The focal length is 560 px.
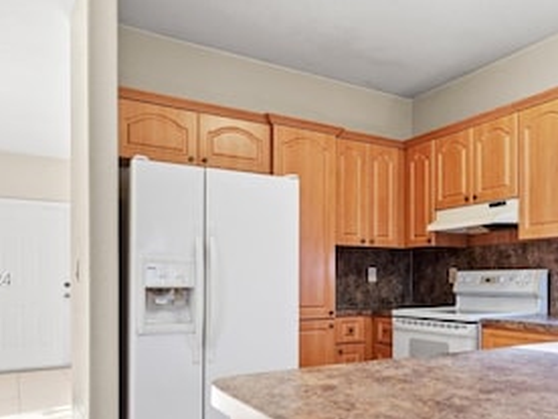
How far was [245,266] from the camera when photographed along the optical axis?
10.2ft

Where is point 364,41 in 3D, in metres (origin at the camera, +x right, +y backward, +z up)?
(0.59, -3.77, 1.07)

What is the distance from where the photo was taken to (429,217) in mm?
4013

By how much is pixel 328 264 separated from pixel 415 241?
759mm

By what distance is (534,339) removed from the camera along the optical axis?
2.68 m

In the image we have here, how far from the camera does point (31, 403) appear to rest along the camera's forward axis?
17.1 feet

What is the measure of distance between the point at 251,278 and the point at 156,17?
5.48ft

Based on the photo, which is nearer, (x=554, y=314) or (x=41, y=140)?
(x=554, y=314)

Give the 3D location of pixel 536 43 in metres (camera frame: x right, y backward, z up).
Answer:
(1.68, -3.56, 1.08)

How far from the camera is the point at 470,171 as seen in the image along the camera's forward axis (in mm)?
3659

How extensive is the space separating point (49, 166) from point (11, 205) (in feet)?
2.06

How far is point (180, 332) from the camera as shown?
9.59 ft

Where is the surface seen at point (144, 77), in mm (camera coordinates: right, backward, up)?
(-777, -3892, 786)

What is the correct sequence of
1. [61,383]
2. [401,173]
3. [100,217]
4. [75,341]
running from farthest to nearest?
[61,383]
[401,173]
[75,341]
[100,217]

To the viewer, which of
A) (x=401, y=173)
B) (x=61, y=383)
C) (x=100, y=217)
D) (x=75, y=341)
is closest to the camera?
(x=100, y=217)

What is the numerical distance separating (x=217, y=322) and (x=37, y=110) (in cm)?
350

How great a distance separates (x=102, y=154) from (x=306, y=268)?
147 centimetres

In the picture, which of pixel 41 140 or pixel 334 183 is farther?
pixel 41 140

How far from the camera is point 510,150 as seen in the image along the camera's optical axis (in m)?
3.34

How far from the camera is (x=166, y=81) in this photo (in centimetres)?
395

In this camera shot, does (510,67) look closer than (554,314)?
No

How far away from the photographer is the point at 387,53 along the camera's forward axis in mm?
3928

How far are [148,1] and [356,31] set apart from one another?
1183 millimetres
